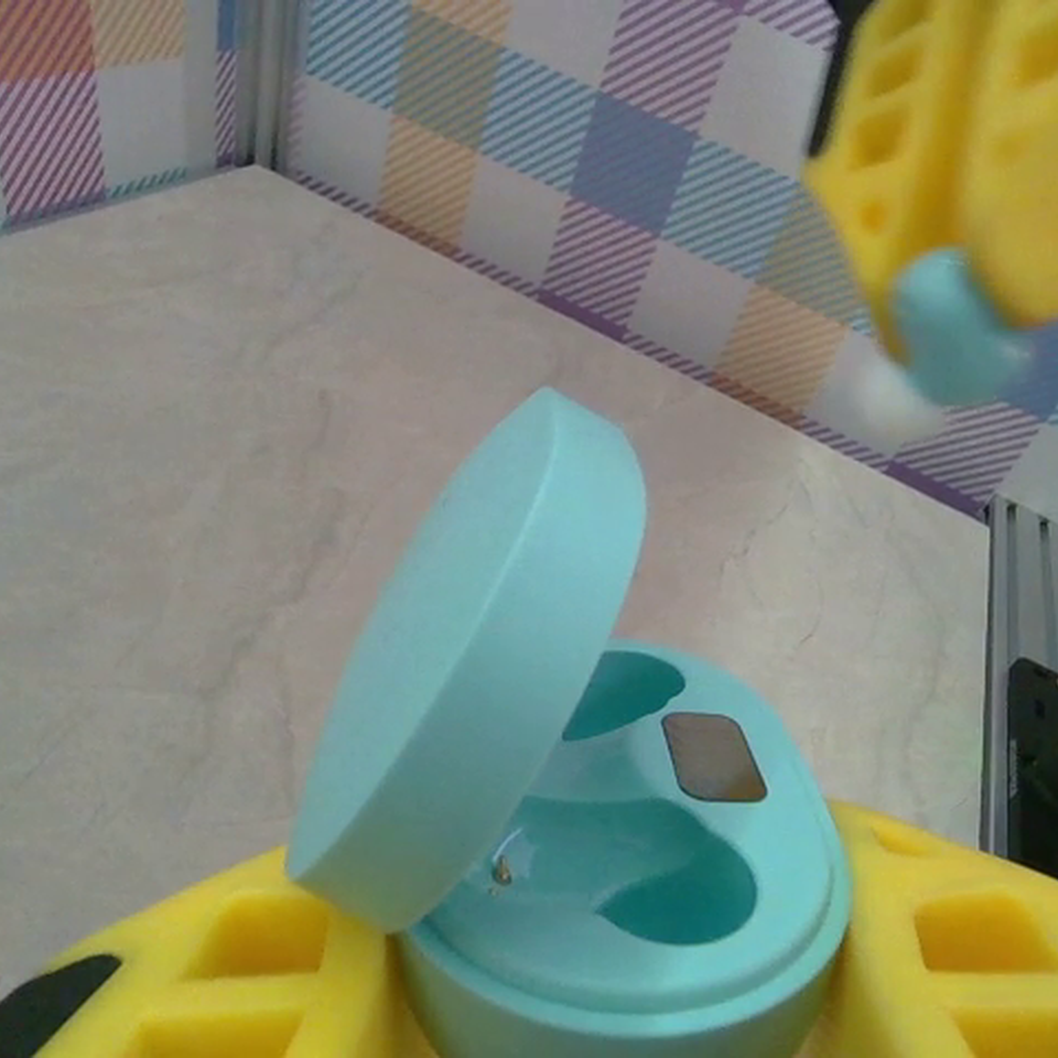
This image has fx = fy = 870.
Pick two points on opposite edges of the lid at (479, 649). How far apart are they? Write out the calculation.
True size ≈ 4.0 cm
Edges: (344, 906), (601, 418)
Size in the image = √((601 − 344)² + (906 − 418)²) = 552 px
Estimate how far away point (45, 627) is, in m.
0.372
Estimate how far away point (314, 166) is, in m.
0.810
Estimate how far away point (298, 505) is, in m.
0.474
